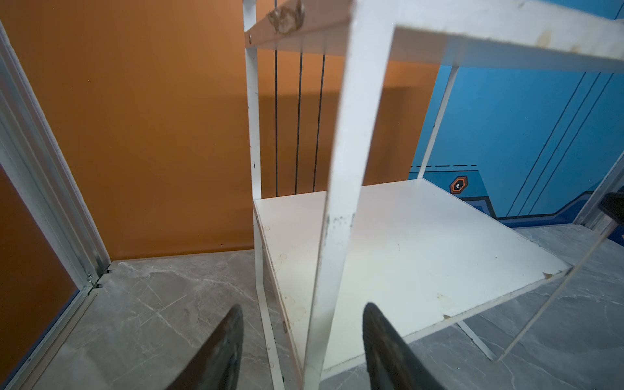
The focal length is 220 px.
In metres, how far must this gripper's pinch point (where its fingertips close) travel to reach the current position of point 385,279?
0.122

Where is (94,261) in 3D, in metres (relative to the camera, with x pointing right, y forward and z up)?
(-0.380, 0.395, -0.119)

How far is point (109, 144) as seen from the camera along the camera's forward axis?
336 millimetres

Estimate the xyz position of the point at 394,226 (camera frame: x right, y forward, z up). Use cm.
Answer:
(10.4, 25.1, -3.8)

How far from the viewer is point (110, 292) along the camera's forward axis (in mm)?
349

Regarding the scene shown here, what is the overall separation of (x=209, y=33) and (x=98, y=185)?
29.1 cm

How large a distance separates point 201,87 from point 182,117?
0.053m

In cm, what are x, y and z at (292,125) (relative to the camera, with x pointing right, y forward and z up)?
(-2.0, 37.1, 10.3)

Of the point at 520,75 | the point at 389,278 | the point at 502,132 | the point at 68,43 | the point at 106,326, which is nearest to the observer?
the point at 389,278

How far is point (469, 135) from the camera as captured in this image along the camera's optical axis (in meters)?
0.442

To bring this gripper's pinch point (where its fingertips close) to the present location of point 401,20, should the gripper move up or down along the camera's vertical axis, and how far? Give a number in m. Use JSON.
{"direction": "up", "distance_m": 0.093}

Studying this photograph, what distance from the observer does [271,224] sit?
0.244 meters

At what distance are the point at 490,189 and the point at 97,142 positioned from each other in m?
0.782

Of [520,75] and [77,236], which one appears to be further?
[520,75]

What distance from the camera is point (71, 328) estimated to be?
0.992ft

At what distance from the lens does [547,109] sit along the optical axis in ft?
1.464

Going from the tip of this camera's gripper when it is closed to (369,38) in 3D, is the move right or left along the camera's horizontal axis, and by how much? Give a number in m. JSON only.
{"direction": "right", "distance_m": 0.017}

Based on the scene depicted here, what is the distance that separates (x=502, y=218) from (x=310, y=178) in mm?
541

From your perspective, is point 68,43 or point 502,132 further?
point 502,132

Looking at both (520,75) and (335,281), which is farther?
(520,75)

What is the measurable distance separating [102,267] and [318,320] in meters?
0.497

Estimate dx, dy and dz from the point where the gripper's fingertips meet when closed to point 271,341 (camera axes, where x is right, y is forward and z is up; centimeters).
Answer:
(-4.2, 19.6, -13.5)

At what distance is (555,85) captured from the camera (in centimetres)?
42.5

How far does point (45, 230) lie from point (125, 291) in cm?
14.4

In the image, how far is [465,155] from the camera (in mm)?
464

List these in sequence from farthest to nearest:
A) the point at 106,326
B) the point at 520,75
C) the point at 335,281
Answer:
the point at 520,75, the point at 106,326, the point at 335,281

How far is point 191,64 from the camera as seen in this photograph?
30.7 cm
